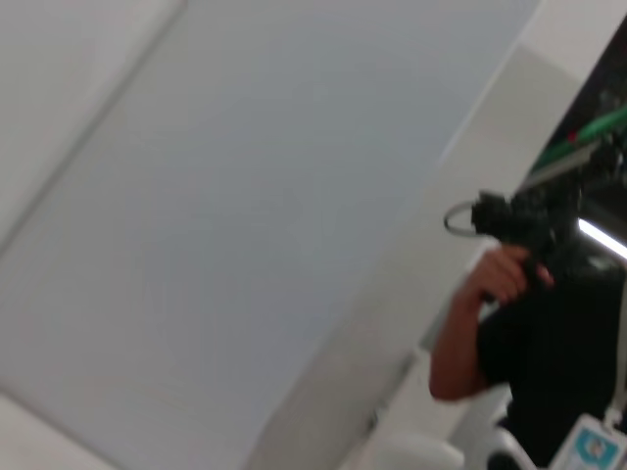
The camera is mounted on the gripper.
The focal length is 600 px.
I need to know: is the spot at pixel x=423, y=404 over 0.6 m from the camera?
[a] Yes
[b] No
[a]
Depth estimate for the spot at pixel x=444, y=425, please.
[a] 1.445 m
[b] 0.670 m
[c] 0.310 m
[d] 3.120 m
[a]
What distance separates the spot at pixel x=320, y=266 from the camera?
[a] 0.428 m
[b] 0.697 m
[b]
